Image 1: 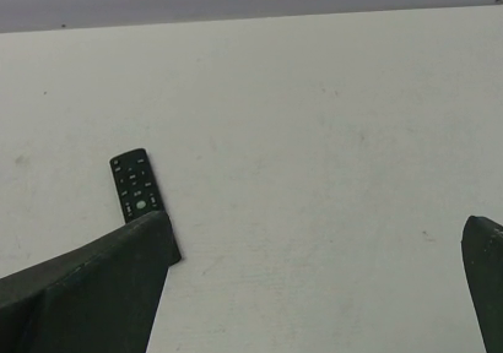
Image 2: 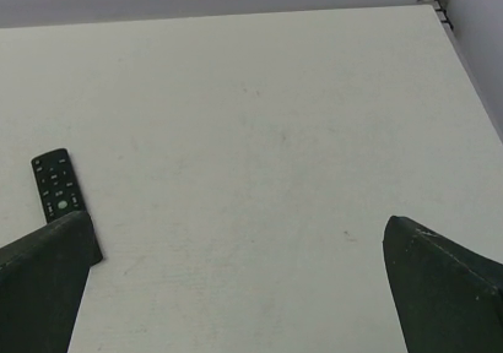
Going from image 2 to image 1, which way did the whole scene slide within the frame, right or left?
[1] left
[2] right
[2]
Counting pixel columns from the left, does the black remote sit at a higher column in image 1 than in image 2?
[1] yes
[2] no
[1]
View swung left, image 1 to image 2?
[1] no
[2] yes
[1]
